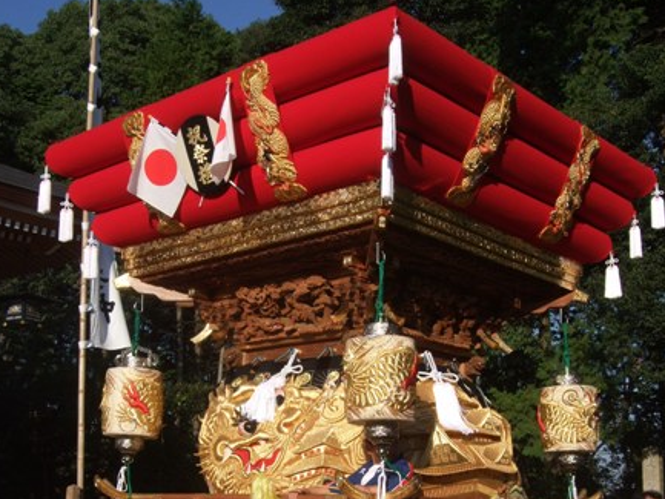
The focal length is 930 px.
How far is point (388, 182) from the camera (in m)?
3.883
